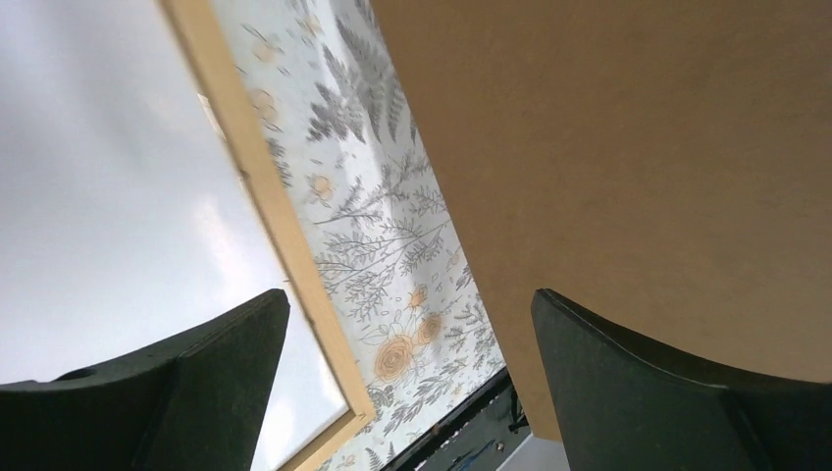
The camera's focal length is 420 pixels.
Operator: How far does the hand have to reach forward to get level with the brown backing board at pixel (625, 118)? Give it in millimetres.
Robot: 77mm
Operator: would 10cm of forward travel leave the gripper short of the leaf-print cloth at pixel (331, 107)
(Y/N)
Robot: Y
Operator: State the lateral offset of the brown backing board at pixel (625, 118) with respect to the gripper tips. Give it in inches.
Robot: 3.6in right
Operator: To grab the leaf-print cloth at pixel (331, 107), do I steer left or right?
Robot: Left
